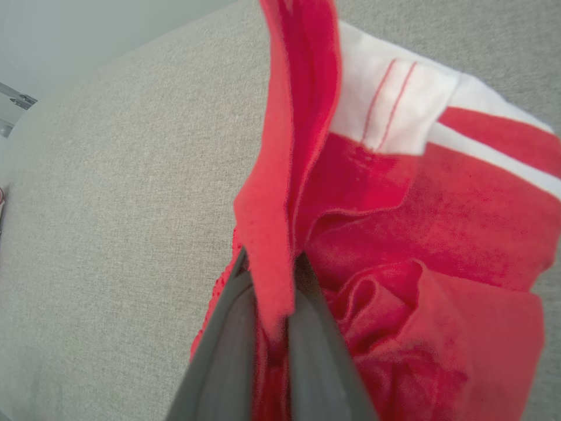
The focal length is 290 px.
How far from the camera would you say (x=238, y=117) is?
0.745 ft

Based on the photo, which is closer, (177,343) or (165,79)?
(177,343)

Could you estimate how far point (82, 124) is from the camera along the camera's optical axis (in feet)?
1.14

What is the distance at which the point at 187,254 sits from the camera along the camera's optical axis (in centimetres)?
21.3

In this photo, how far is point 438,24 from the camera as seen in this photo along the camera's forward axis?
0.601ft

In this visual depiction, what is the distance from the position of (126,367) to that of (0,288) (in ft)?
0.93

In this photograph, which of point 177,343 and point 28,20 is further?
point 28,20

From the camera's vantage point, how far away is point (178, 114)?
0.863ft

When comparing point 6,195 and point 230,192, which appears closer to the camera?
point 230,192

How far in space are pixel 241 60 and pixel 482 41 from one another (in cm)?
17.5

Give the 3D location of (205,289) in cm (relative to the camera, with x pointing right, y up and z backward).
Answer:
(-5.3, -5.6, -20.0)

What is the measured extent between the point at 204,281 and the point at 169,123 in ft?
0.51

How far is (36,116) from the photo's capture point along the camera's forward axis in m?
0.46

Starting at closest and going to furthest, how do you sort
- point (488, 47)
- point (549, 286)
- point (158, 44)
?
point (549, 286), point (488, 47), point (158, 44)

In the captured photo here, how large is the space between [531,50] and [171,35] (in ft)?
1.10

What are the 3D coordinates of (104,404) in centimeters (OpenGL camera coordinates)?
(-14.6, -16.2, -22.5)

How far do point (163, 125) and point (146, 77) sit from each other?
0.09m

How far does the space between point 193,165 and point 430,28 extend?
0.627ft

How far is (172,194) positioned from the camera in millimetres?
236

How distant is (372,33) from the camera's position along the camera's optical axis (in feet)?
0.66

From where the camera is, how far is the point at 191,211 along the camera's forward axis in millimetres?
222

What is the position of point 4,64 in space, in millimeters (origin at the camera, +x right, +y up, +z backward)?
(-828, 440, -774)

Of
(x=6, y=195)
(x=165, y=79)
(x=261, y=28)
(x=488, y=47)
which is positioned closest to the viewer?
(x=488, y=47)
